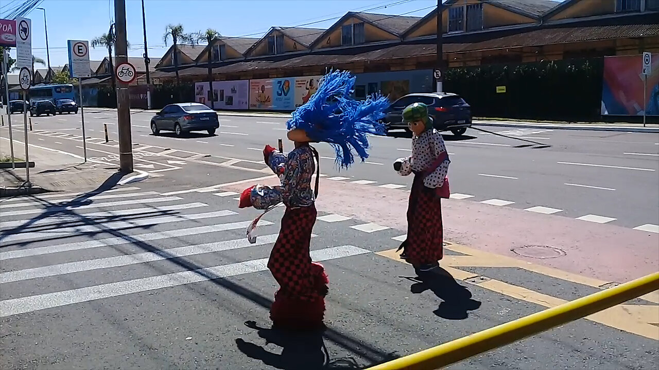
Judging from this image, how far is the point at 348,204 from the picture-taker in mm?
11125

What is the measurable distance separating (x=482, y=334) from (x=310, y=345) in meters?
2.95

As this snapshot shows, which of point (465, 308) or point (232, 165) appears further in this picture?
point (232, 165)

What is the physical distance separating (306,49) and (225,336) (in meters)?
55.9

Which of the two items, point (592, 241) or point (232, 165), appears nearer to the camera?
point (592, 241)

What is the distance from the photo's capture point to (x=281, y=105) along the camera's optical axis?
5031 centimetres

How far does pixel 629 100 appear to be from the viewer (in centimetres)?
3094

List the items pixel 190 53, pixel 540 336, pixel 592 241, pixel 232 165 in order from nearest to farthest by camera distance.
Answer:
pixel 540 336
pixel 592 241
pixel 232 165
pixel 190 53

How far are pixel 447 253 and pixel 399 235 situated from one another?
3.55 feet

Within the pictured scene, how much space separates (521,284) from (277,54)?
58287 millimetres

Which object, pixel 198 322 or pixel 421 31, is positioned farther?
pixel 421 31

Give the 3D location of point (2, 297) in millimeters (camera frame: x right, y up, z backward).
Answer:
(-2987, -1033, -6219)

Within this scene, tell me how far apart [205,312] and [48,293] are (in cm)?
168

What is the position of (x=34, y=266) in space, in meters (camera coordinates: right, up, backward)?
(-3.16, -0.88, -7.29)

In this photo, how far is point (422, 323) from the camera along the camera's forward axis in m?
5.40

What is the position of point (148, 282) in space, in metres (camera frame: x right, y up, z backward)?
(-1.78, -0.95, -6.65)

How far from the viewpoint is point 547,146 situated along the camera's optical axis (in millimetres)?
20547

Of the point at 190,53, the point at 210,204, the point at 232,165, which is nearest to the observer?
the point at 210,204

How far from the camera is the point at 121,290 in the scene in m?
6.39

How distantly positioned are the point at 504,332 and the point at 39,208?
10.8m

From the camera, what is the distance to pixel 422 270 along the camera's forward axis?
22.2 feet

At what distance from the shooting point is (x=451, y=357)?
204cm

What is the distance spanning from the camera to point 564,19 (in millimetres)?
39219
